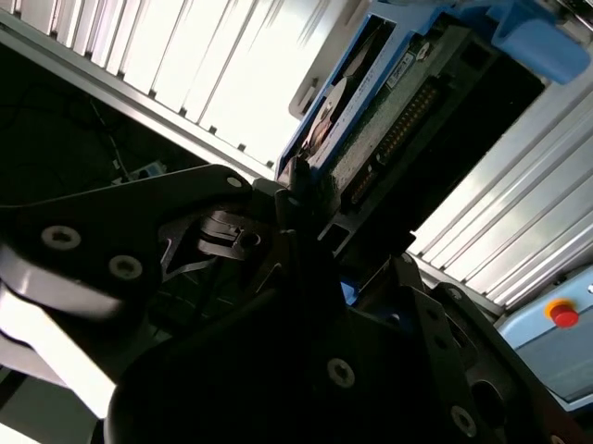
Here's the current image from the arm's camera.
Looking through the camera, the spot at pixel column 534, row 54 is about 0.090m away.
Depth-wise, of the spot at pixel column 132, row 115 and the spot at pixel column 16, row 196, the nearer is the spot at pixel column 132, row 115.
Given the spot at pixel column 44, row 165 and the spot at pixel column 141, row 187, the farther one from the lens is the spot at pixel column 44, row 165.
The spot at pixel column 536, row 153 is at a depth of 0.419m.
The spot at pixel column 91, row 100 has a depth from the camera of 1.302m.
